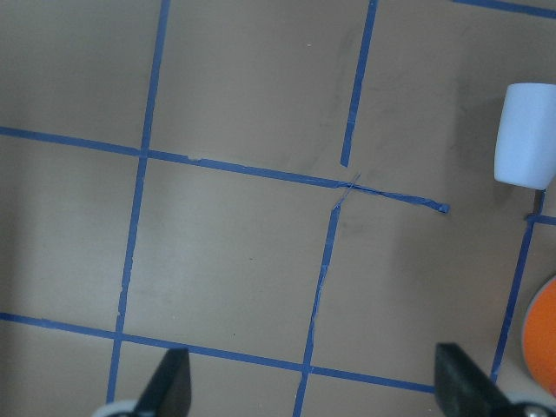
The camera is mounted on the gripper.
If I'm looking through this camera, how far away is the spot at (153, 281)? Round it. Reply in plain English.
Answer:
The camera is 0.52 m from the spot at (153, 281).
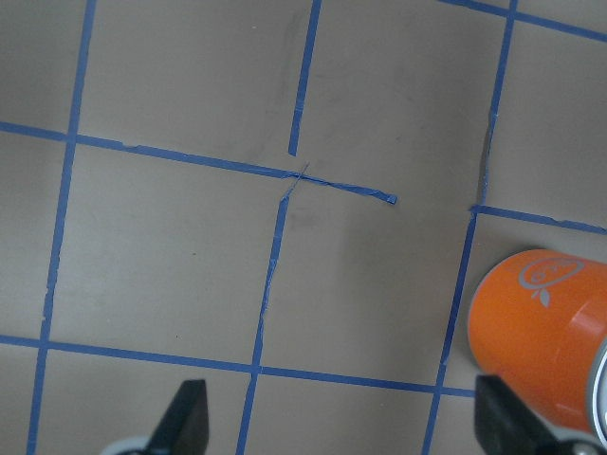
If I'm looking through this camera, how far away is the spot at (528, 27)? Round it. Reply in plain English.
Answer:
The camera is 0.54 m from the spot at (528, 27).
